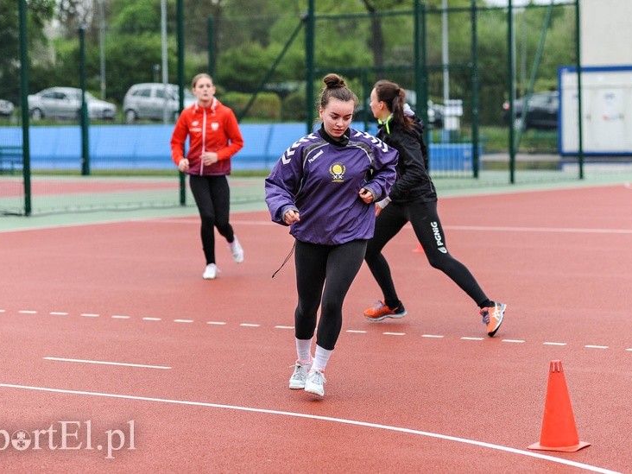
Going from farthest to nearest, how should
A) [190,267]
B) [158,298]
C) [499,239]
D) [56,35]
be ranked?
[56,35], [499,239], [190,267], [158,298]

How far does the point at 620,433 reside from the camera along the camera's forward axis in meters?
6.26

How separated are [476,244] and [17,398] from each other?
29.4ft

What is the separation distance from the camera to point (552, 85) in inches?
2655

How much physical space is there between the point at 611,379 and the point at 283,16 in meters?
23.2

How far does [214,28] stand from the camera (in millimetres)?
30309

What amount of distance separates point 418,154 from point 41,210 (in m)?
12.8

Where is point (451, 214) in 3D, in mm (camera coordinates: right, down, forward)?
(2143, -354, 19780)

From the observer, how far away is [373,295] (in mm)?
11321

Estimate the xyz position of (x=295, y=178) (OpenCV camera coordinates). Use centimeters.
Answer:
(-12, -34, 722)

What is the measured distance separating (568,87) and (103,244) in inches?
943

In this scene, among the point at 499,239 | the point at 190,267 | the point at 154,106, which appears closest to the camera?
the point at 190,267

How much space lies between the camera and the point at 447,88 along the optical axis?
3236cm

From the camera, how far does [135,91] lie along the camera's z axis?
33645mm

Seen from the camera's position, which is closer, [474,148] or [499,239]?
[499,239]

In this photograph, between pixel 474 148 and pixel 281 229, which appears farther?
pixel 474 148

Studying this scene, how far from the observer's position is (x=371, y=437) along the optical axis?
20.6ft

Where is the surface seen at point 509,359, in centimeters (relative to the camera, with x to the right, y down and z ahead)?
(128, 81, 825)

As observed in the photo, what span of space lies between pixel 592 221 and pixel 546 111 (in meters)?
30.6

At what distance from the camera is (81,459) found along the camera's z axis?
231 inches

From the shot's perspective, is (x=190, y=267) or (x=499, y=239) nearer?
(x=190, y=267)

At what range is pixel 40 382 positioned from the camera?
24.9ft

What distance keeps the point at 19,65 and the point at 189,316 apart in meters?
11.4
